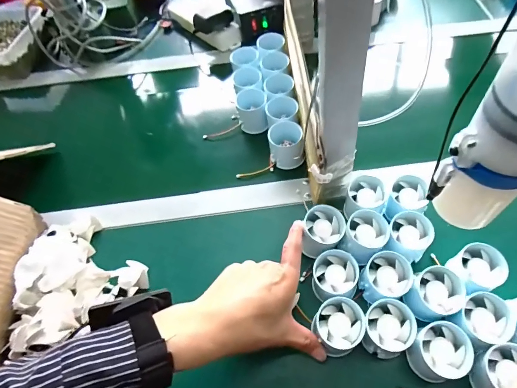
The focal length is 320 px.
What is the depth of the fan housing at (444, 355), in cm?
34.1
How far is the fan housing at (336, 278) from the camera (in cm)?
38.3
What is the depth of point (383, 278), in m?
0.36
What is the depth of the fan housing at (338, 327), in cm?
36.0
